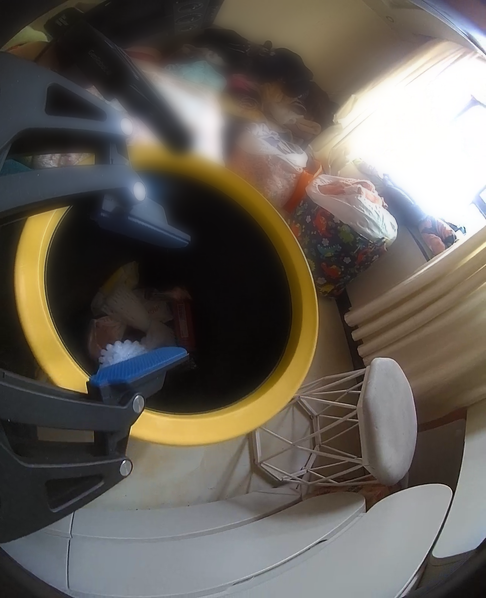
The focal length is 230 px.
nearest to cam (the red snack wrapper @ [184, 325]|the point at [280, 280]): The point at [280, 280].
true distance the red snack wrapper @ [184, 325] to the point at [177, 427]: 0.250 m.
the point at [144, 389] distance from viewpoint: 0.082 m.
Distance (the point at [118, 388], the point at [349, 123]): 1.970 m.
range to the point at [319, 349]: 1.061 m.
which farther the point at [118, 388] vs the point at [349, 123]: The point at [349, 123].
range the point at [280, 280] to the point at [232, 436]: 0.174 m.
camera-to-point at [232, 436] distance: 0.128 m.
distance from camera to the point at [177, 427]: 0.118 m.
